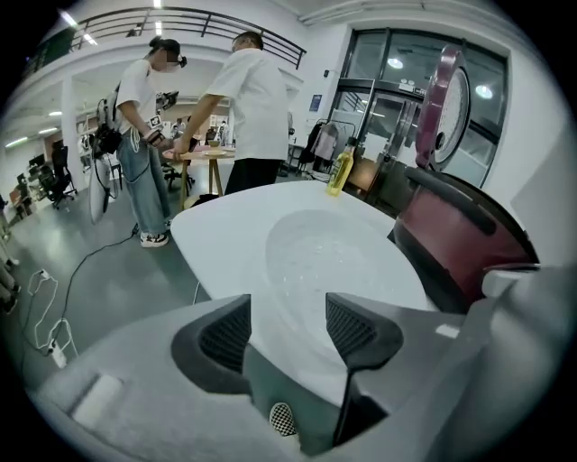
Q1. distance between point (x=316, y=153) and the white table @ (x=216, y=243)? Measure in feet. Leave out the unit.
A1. 10.8

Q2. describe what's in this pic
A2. A fisheye gripper view of a white table with a bottle and an open-lidded appliance by it, while two people in white shirts stand at a wooden table in an open indoor space.

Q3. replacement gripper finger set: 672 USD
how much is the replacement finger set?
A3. The replacement gripper finger set costs 672 USD.

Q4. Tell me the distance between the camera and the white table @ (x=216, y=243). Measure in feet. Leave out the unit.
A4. 0.6

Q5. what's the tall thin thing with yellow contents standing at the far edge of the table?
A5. a bottle of yellow liquid

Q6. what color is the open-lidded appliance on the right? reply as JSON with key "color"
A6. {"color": "dark red"}

